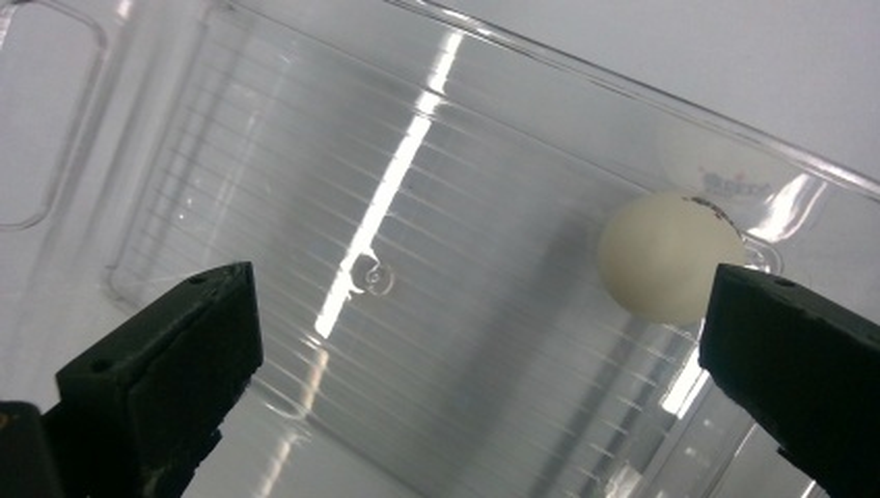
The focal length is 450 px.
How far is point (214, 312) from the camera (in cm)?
7.2
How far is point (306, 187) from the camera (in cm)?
19.9
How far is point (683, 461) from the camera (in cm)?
16.9
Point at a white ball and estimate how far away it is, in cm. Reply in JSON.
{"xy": [671, 235], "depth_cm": 15.5}
